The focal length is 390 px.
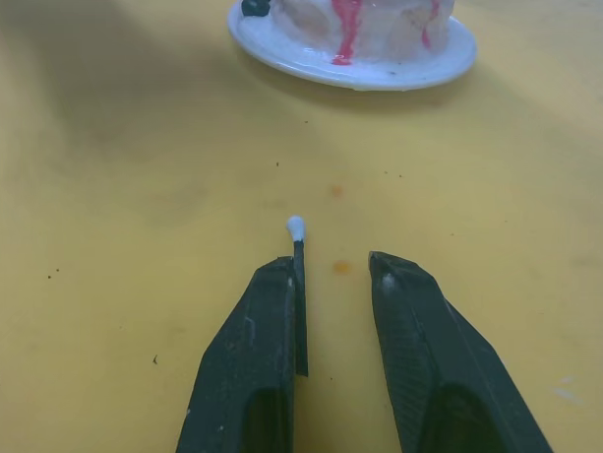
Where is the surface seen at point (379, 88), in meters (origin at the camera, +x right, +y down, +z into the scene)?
(0.030, -0.054, 0.150)

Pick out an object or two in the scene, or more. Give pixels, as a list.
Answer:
- dark match (298, 297)

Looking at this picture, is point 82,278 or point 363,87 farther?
point 363,87

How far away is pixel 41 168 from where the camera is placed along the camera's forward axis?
0.124 metres

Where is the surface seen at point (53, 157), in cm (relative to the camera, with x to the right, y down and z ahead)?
(-8.3, -2.3, 12.9)

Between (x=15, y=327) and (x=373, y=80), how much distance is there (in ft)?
0.452

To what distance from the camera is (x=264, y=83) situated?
0.174 metres

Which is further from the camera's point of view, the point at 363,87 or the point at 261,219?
the point at 363,87

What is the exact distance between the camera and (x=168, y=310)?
0.316ft

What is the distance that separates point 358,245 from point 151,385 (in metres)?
0.065

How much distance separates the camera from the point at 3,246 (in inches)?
4.09

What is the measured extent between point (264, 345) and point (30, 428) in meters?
0.053

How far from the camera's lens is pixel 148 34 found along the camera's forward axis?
0.190 m

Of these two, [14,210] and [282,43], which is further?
[282,43]

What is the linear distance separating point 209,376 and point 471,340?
45 mm

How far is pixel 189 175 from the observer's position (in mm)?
128

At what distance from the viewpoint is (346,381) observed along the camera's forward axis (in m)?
0.088

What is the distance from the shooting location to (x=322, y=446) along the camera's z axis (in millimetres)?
78
